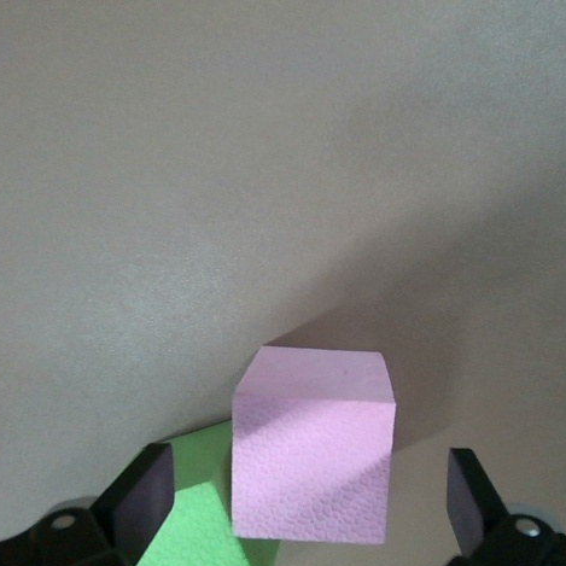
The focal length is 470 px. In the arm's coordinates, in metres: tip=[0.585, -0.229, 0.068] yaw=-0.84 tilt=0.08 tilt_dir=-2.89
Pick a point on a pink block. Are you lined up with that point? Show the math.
Pink block: at (314, 410)
Where the gripper would land: (314, 455)
Offset right in the image ≈ 0.001 m
Offset up in the image ≈ 0.018 m
Image right, in the arm's axes = (cos(yaw), sin(yaw)) = (cos(-0.84), sin(-0.84)) = (0.667, -0.745)
Image up, in the arm's axes = (-sin(yaw), cos(yaw)) = (0.745, 0.667)
Move = offset right × image right + offset up × image up = 0.001 × (0.667, -0.745) + 0.018 × (0.745, 0.667) = (0.014, 0.011) m
New position = tip + move = (0.585, -0.229) + (0.014, 0.011) = (0.599, -0.218) m
Distance to move = √(0.014² + 0.011²) = 0.018 m
Lined up (within 0.02 m)? 0.018 < 0.02, so yes
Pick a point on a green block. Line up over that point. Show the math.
Green block: at (196, 546)
Where the gripper would land: (314, 455)
Offset right in the image ≈ -0.049 m
Offset up in the image ≈ -0.043 m
Image right, in the arm's axes = (cos(yaw), sin(yaw)) = (cos(-0.84), sin(-0.84)) = (0.667, -0.745)
Image up, in the arm's axes = (-sin(yaw), cos(yaw)) = (0.745, 0.667)
Move = offset right × image right + offset up × image up = -0.049 × (0.667, -0.745) + (-0.043) × (0.745, 0.667) = (-0.065, 0.008) m
New position = tip + move = (0.585, -0.229) + (-0.065, 0.008) = (0.520, -0.221) m
Distance to move = √((-0.065)² + 0.008²) = 0.065 m
Already lined up (within 0.02 m)? 0.065 ≥ 0.02, so no
